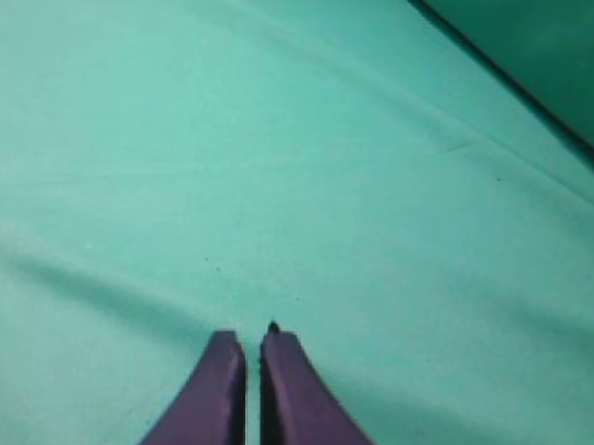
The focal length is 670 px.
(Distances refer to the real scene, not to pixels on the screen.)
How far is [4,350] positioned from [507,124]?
0.999 feet

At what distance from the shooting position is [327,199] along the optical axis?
0.36 meters

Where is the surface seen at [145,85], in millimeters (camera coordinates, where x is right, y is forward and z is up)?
(-104, 446, 94)

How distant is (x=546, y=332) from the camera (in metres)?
0.29

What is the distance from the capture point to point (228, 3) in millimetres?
551

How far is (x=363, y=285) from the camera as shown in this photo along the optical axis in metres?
0.31

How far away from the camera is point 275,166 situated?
0.38 m

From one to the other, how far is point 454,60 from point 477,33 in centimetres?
2.3

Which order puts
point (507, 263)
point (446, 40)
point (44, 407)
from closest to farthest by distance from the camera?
point (44, 407)
point (507, 263)
point (446, 40)

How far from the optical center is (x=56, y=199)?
35.2 cm

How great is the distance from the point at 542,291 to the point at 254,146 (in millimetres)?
175

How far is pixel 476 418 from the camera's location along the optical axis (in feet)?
0.85

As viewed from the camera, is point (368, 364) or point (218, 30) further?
point (218, 30)

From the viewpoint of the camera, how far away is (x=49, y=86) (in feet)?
1.46

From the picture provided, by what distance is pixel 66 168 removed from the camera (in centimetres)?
37.4

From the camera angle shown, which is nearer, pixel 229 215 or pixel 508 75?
pixel 229 215

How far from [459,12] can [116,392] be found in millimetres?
369

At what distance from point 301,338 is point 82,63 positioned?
29.3 cm

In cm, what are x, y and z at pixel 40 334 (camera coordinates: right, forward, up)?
(-10.9, 28.3, -4.7)

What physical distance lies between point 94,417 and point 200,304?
67 millimetres

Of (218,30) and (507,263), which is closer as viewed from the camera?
(507,263)

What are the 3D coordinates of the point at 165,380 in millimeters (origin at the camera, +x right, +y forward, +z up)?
(-52, 267, -63)

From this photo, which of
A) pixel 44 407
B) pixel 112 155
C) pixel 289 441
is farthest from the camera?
pixel 112 155
